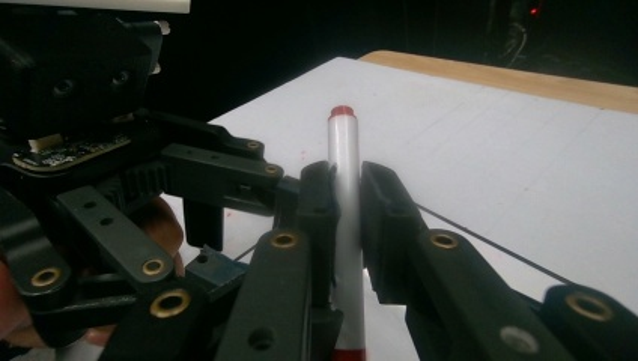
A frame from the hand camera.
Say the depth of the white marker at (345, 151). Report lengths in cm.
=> ~10.0 cm
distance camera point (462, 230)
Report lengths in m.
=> ~0.240 m
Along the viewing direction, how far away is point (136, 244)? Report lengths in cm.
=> ~7.4 cm
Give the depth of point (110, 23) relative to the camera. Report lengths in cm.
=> ~12.6 cm
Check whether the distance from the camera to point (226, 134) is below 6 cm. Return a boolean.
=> false
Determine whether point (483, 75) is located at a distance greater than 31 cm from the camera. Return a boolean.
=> true
